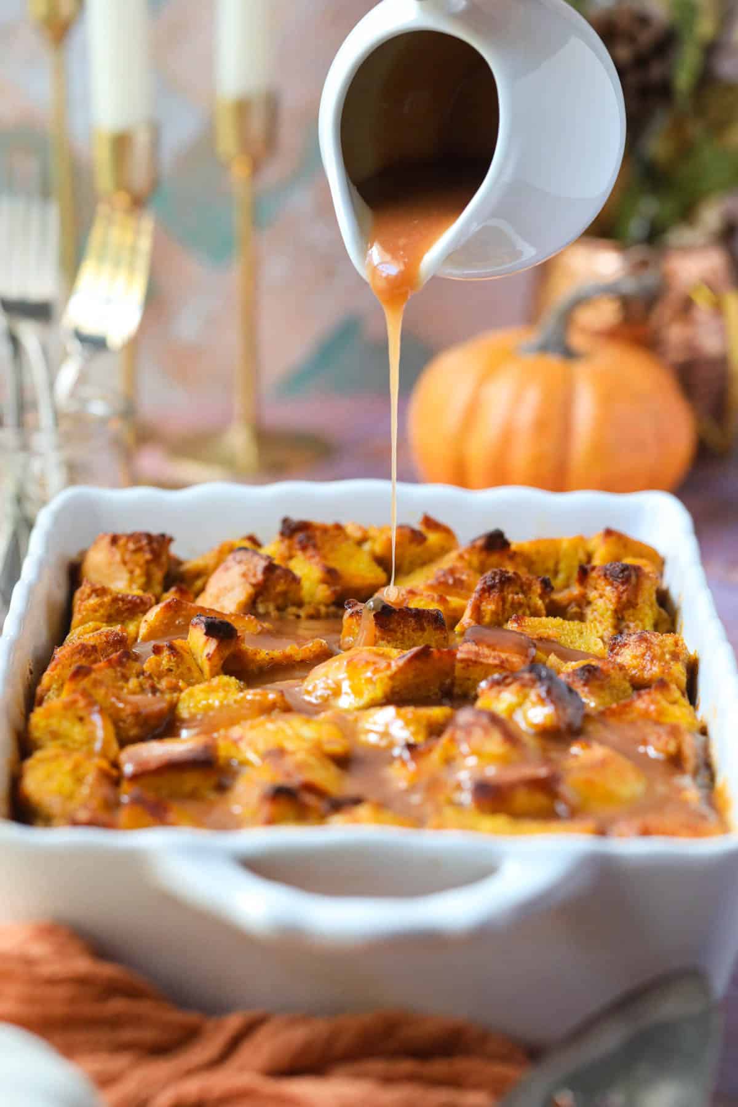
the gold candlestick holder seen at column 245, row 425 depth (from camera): 95.8 cm
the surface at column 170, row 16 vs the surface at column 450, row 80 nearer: The surface at column 450, row 80
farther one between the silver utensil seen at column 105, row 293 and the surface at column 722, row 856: The silver utensil seen at column 105, row 293
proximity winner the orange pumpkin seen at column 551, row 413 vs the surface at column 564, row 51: The surface at column 564, row 51
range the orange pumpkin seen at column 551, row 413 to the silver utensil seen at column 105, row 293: 19.8 cm
